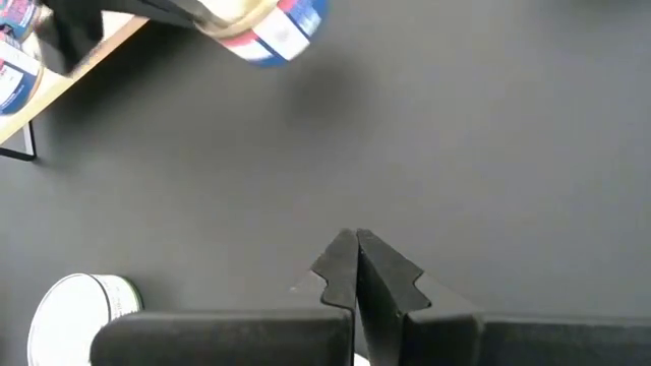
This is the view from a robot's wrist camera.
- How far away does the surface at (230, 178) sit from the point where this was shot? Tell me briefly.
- The depth is 11.0 in.
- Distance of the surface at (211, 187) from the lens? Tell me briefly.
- It's 11.2 in away.
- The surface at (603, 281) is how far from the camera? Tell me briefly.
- About 6.8 in.
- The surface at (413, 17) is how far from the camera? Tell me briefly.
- About 10.1 in.
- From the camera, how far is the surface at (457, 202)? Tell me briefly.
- It's roughly 8.3 in from the lens.
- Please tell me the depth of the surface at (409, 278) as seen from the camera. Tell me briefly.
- 2.8 in, roughly.
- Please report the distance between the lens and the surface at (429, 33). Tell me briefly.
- That's 9.8 in.
